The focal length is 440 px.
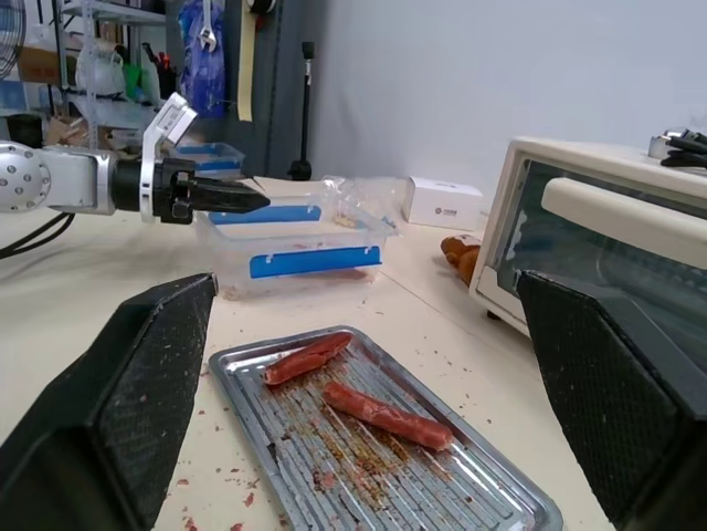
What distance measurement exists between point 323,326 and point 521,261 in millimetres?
210

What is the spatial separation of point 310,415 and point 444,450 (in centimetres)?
9.4

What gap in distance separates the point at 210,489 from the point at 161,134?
303mm

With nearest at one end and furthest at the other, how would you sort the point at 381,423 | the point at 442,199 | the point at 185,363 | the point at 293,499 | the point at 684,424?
the point at 684,424
the point at 185,363
the point at 293,499
the point at 381,423
the point at 442,199

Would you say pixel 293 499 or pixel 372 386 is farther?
pixel 372 386

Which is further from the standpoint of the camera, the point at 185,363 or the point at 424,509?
the point at 424,509

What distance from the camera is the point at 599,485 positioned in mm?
70

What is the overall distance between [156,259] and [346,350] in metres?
0.26

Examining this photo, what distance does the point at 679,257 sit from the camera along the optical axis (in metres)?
0.29

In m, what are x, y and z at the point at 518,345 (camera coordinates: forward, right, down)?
(0.444, 0.175, 0.082)

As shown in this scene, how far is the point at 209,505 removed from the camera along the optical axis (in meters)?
0.24

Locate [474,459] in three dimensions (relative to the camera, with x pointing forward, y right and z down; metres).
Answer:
(0.285, 0.084, 0.128)

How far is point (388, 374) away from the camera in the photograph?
357mm

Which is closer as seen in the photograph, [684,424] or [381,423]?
[684,424]

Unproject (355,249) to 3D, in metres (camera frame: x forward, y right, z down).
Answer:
(0.476, 0.009, -0.017)

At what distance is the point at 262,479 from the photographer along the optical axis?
257 mm

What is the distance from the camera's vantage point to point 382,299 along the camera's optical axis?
50.2cm

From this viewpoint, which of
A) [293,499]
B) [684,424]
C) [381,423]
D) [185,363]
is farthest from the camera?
[381,423]

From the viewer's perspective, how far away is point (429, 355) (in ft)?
1.33

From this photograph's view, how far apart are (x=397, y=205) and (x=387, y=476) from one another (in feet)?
1.98

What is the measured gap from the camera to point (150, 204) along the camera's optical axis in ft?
1.31

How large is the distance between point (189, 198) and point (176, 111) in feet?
0.26

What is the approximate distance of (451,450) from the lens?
29.0 cm
